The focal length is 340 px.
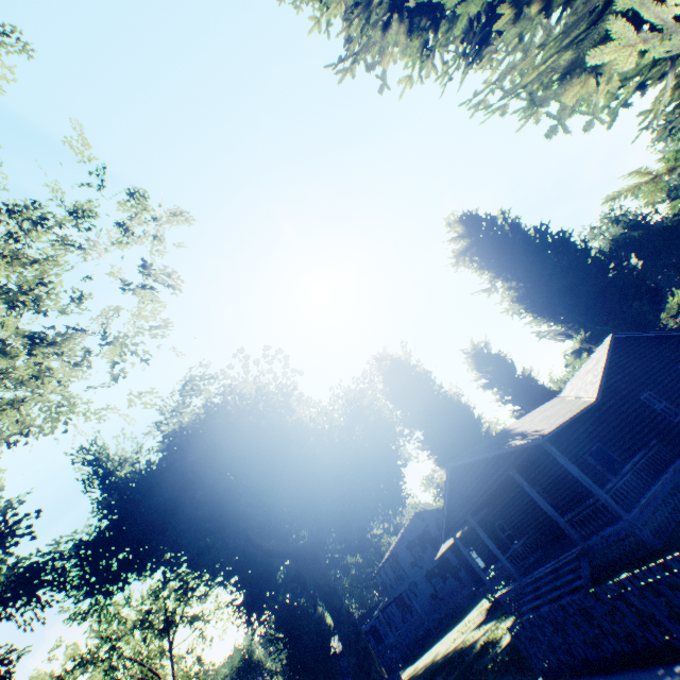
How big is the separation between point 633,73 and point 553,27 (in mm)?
1656

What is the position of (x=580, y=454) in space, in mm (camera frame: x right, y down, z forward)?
(12365, 5868, 17469)

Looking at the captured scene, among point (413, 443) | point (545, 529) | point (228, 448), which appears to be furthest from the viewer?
point (413, 443)

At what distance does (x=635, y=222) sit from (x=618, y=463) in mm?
72274

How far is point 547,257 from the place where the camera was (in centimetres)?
2880

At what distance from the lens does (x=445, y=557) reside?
133 feet

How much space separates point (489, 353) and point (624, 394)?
19.4 meters

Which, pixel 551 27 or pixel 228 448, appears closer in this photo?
pixel 551 27

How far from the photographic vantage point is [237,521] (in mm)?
24703

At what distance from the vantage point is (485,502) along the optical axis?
1878 centimetres

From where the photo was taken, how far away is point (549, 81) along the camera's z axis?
15.8 ft

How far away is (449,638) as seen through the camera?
26.0m

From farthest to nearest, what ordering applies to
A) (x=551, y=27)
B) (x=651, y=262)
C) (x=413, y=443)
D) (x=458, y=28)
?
(x=651, y=262)
(x=413, y=443)
(x=551, y=27)
(x=458, y=28)

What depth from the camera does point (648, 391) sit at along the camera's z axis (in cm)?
1691

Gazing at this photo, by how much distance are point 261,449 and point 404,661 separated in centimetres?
2322

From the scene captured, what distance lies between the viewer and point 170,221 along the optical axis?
31.8ft

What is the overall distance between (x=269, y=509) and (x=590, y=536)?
28373 mm

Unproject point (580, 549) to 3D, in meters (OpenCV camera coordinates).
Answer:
(9.38, 8.18, 13.25)

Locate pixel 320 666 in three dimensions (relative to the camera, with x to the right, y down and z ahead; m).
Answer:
(-1.15, 19.14, 19.92)

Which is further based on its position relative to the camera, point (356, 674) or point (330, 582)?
point (330, 582)

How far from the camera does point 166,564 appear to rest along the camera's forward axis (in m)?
28.6

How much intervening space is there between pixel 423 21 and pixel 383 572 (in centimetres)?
5242

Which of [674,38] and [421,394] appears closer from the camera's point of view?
[674,38]
